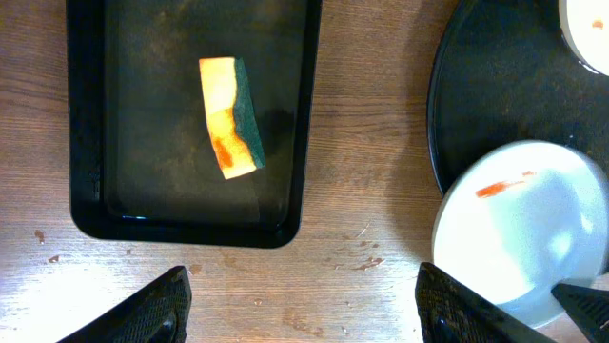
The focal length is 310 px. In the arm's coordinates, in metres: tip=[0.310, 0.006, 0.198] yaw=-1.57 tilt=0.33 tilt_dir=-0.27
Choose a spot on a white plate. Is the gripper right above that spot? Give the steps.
White plate: pixel (520, 227)
Spot straight below the gripper: (284, 177)
Offset right in the picture: about 0.248 m
Offset up in the picture: about -0.052 m
Picture right, in the arm's axes = (cos(yaw), sin(yaw)) = (cos(-1.57), sin(-1.57)) = (0.001, -1.000)
Picture up, in the arm's axes = (-sin(yaw), cos(yaw)) = (1.000, 0.001)
Move = offset right * picture right + offset up * picture up = 0.248 * (0.001, -1.000) + (-0.052) * (1.000, 0.001) = (-0.052, -0.248) m
New position = tip + move = (0.310, 0.006) + (-0.052, -0.248) = (0.258, -0.242) m
Length of the move = sqrt((-0.052)^2 + (-0.248)^2) = 0.253 m
Lined up (within 0.02 m)? 0.253 >= 0.02, so no
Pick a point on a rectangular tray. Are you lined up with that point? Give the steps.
Rectangular tray: pixel (153, 194)
Spot straight below the gripper: (284, 177)
Offset right in the picture: about -0.123 m
Offset up in the picture: about -0.016 m
Picture right, in the arm's axes = (cos(yaw), sin(yaw)) = (cos(-1.57), sin(-1.57)) = (0.001, -1.000)
Picture up, in the arm's axes = (-sin(yaw), cos(yaw)) = (1.000, 0.001)
Move = offset right * picture right + offset up * picture up = -0.123 * (0.001, -1.000) + (-0.016) * (1.000, 0.001) = (-0.016, 0.123) m
New position = tip + move = (0.310, 0.006) + (-0.016, 0.123) = (0.294, 0.129) m
Length of the move = sqrt((-0.016)^2 + 0.123^2) = 0.124 m
Lined up (within 0.02 m)? 0.124 >= 0.02, so no
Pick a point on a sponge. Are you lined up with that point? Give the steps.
Sponge: pixel (229, 108)
Spot straight below the gripper: (284, 177)
Offset right in the picture: about -0.044 m
Offset up in the picture: about 0.062 m
Picture right, in the arm's axes = (cos(yaw), sin(yaw)) = (cos(-1.57), sin(-1.57)) = (0.001, -1.000)
Picture up, in the arm's axes = (-sin(yaw), cos(yaw)) = (1.000, 0.001)
Move = offset right * picture right + offset up * picture up = -0.044 * (0.001, -1.000) + 0.062 * (1.000, 0.001) = (0.062, 0.044) m
New position = tip + move = (0.310, 0.006) + (0.062, 0.044) = (0.372, 0.050) m
Length of the move = sqrt(0.062^2 + 0.044^2) = 0.076 m
Lined up (within 0.02 m)? 0.076 >= 0.02, so no
